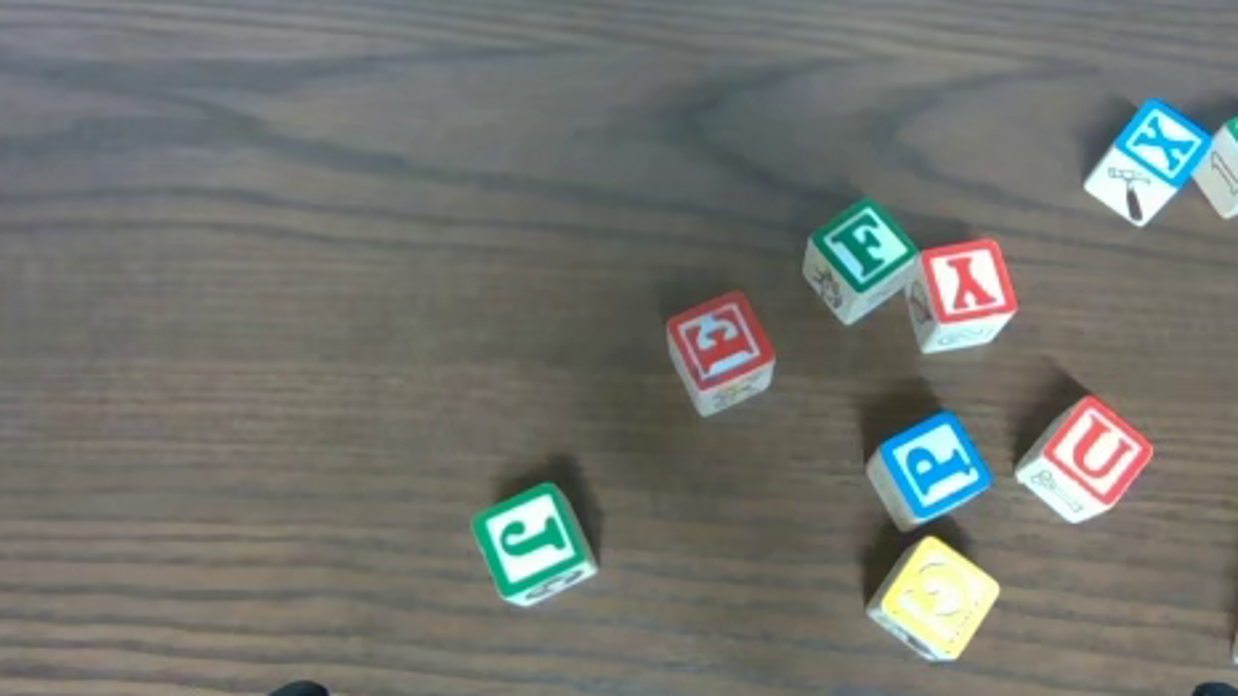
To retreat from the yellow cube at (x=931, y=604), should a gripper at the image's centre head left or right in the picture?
left
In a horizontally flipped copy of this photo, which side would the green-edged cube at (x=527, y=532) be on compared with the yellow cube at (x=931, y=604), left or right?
right
